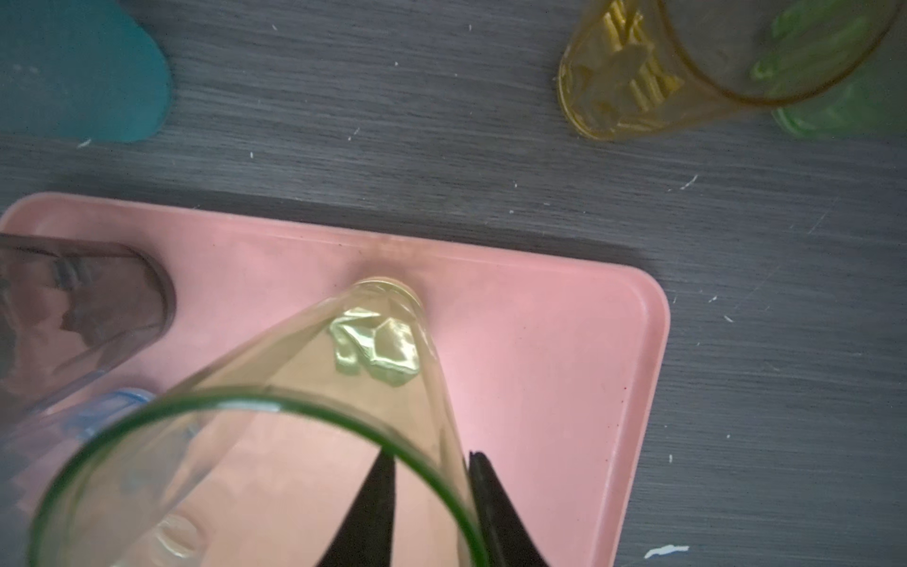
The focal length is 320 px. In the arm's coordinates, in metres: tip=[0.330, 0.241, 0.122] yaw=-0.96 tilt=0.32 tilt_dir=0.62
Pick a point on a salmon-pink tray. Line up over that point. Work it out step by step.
Salmon-pink tray: at (549, 331)
Where the gripper would land: (432, 465)
Error right in the picture ≈ 0.074 m
Error up in the picture ≈ 0.007 m
Picture right, in the arm's axes = (cos(yaw), sin(yaw)) = (cos(-0.96), sin(-0.96)) = (0.574, -0.819)
Picture up, in the arm's axes = (-sin(yaw), cos(yaw)) = (0.819, 0.574)
Move = error right × picture right + error up × picture up = 0.074 × (0.574, -0.819) + 0.007 × (0.819, 0.574) = (0.048, -0.057) m
New position = tip + move = (0.330, 0.241) + (0.048, -0.057) = (0.378, 0.184) m
Length of the move = √(0.048² + (-0.057)²) = 0.075 m
Already lined up (within 0.02 m)? 0.075 ≥ 0.02, so no
